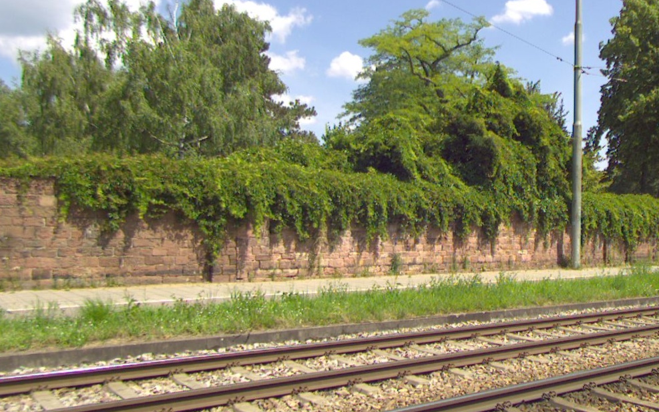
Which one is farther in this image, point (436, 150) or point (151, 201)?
point (436, 150)

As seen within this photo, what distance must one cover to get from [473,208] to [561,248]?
16.3ft

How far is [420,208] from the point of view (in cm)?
1794

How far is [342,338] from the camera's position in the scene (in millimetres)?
9272

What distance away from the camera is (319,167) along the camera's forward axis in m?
16.8

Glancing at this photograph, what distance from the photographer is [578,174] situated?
21704mm

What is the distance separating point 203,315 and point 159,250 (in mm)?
5509

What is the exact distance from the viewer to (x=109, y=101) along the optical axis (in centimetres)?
2926

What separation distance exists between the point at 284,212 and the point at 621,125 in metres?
28.8

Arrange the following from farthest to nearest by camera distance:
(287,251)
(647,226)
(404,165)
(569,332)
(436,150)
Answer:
(647,226) → (436,150) → (404,165) → (287,251) → (569,332)

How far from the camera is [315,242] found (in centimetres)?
1624

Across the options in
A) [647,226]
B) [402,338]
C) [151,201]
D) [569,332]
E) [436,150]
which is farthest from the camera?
[647,226]

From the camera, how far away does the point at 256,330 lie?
8.93 metres

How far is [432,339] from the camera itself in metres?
9.23

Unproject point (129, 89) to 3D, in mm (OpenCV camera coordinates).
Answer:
(-8006, -4565, 28749)

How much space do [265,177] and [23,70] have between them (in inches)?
1184

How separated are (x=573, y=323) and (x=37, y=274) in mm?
9745

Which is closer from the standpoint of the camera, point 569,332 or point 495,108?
point 569,332

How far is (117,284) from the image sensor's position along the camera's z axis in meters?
13.7

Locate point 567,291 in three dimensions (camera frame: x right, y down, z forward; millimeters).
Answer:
(4822, 1661, 12890)

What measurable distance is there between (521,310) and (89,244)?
8296 millimetres

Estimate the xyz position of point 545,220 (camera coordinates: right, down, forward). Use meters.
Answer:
(7.19, 0.44, 21.28)

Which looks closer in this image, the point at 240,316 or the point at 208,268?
the point at 240,316
